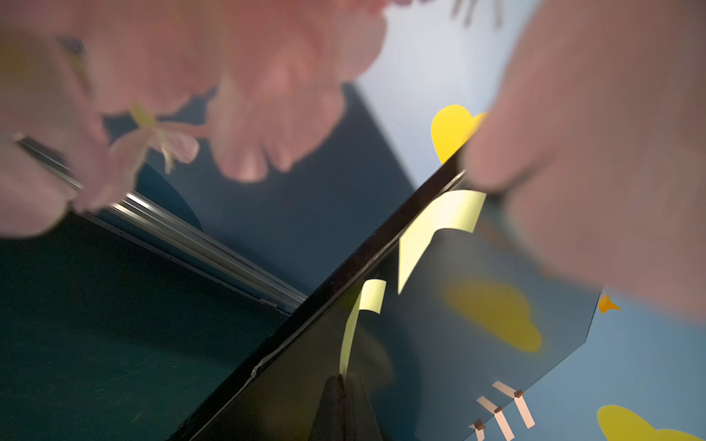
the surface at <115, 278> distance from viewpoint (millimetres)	351
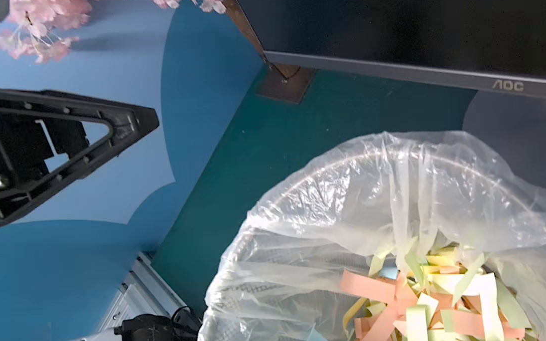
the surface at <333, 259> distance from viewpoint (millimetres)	309
